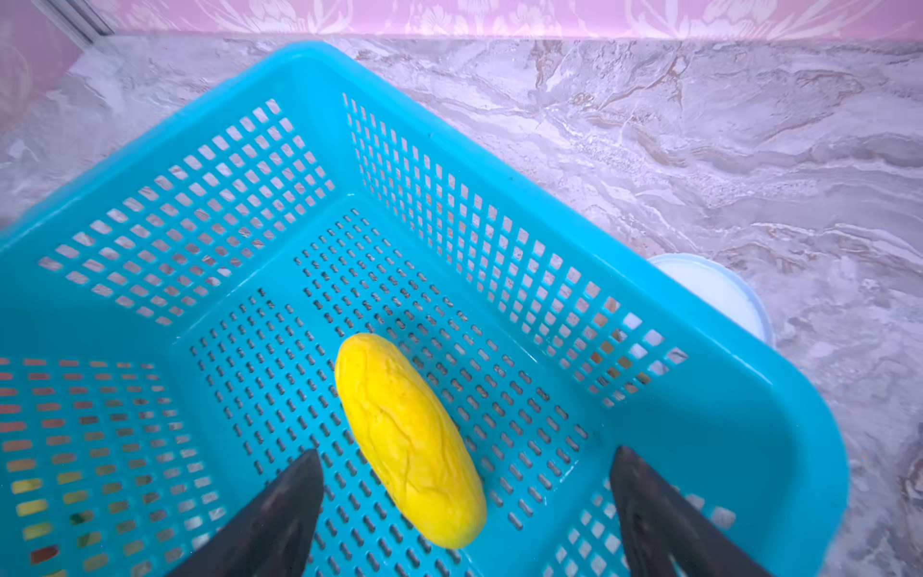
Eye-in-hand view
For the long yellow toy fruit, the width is 1.9 inches.
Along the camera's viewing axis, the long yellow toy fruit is 6.6 inches out.
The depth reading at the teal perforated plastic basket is 8.6 inches.
